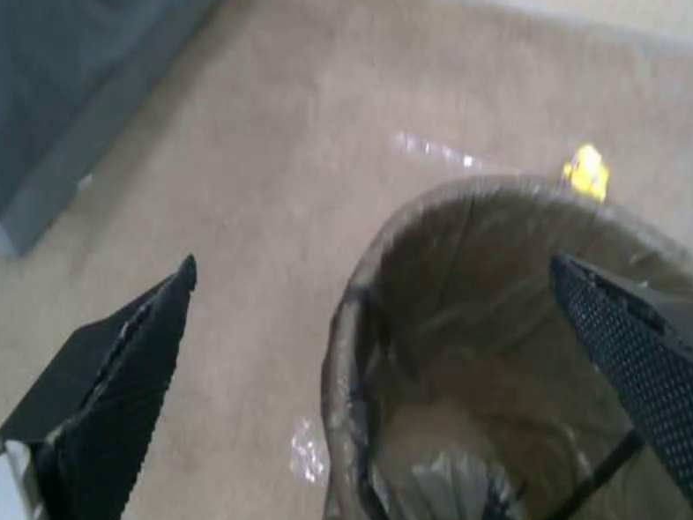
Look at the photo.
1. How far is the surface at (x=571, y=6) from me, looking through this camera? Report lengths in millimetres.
about 971 millimetres
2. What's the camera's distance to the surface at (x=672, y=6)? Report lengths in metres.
about 0.925 metres
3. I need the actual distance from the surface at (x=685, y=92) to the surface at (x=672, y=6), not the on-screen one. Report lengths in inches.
about 6.0 inches
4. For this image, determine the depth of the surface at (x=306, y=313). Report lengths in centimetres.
about 54.7 centimetres
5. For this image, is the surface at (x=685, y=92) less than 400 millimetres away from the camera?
no
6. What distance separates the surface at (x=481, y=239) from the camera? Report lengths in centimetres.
about 31.7 centimetres
